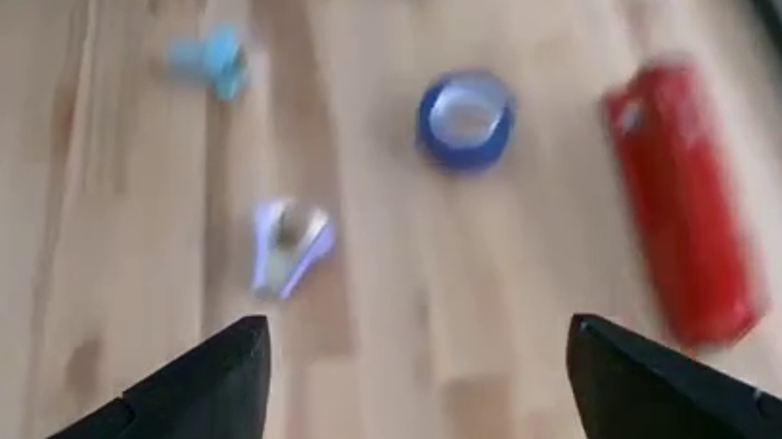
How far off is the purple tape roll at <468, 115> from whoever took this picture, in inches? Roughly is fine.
Maybe 16 in.
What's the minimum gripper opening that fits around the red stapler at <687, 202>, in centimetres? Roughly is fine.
Approximately 6 cm.
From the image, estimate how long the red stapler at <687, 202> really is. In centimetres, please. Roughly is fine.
That's around 17 cm.
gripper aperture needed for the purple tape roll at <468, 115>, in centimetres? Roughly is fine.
Close to 6 cm.
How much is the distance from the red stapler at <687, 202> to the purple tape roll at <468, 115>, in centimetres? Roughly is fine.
Somewhere around 14 cm.
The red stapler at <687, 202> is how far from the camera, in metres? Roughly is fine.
It's about 0.34 m away.
